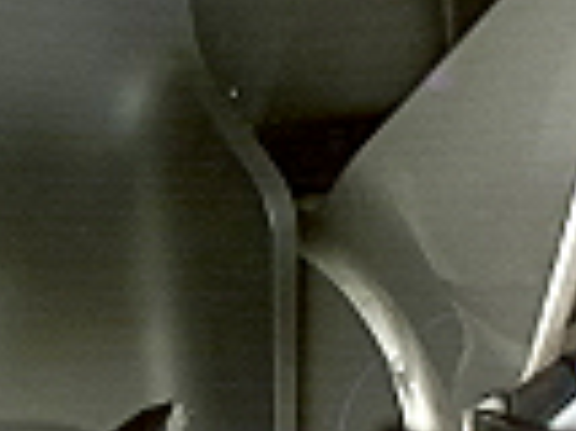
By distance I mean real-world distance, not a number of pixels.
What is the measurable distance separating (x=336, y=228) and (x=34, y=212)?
0.095 m

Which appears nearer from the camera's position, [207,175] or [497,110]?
[497,110]

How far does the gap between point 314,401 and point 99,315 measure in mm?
85

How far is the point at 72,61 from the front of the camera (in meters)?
0.143

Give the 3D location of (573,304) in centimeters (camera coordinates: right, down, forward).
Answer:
(6.6, 2.1, 12.0)

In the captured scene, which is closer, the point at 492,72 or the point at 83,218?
the point at 492,72

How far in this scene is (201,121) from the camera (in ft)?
0.509

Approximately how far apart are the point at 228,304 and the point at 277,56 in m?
0.122

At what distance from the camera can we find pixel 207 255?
160mm

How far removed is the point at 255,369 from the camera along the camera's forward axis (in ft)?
0.552

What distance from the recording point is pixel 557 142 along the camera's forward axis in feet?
0.375

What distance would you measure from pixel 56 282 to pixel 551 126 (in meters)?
0.142

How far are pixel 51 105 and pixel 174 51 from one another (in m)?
0.046

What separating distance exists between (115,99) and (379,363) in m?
0.117

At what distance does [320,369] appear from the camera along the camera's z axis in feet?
0.566

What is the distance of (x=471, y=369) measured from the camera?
0.442ft

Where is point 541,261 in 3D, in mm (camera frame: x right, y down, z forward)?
(58, 11, 120)

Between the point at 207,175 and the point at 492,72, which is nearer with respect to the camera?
the point at 492,72

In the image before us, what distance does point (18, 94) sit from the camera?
0.134 m

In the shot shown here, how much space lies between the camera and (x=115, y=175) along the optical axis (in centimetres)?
15.3

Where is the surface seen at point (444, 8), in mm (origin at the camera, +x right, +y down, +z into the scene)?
(87, -117, 292)
